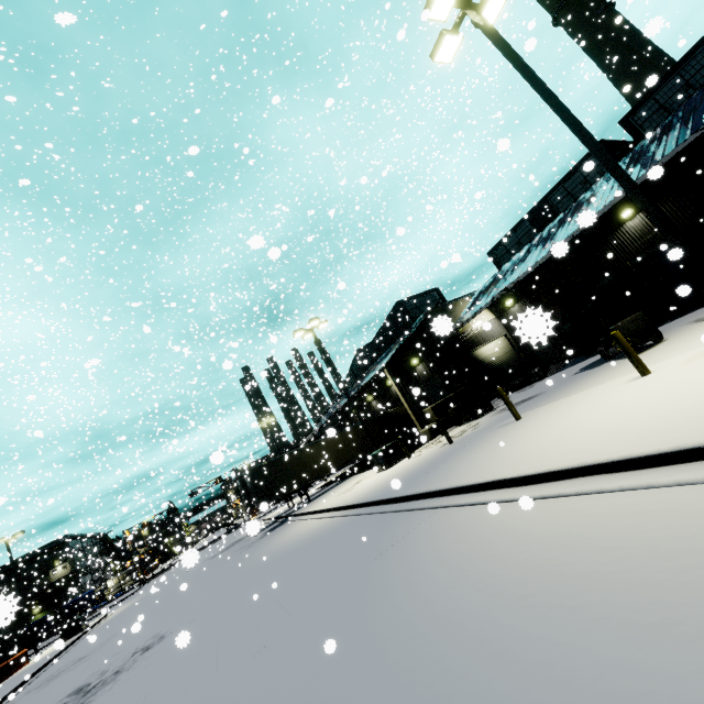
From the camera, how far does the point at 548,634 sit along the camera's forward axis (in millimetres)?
2977

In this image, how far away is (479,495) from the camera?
7.17m

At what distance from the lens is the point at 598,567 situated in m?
3.40

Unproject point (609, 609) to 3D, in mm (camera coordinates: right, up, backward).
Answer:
(2097, -2097, -2861)

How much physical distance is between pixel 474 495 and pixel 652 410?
349 centimetres

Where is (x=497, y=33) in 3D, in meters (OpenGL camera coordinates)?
(3.46, 7.56, -8.35)

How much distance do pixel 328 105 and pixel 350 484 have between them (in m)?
21.1

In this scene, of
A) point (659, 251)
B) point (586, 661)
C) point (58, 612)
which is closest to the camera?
point (586, 661)

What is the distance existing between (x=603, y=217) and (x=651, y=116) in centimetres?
588

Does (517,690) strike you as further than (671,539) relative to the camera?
No

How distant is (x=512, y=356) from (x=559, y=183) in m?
12.8

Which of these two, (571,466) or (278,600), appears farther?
(278,600)

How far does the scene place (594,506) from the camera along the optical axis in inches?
177

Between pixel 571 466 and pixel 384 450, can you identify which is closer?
pixel 571 466

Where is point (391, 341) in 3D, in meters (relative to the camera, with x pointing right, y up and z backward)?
(3.54, 0.95, -31.92)

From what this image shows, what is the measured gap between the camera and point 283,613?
7145 mm

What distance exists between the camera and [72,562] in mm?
68188

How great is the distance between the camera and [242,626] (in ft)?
25.5

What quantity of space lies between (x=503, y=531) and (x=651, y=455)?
2201mm

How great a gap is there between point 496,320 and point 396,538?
80.7 ft

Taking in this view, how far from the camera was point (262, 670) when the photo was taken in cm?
524

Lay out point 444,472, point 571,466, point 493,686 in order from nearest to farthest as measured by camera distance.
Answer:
point 493,686
point 571,466
point 444,472

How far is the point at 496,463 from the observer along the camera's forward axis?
793 cm
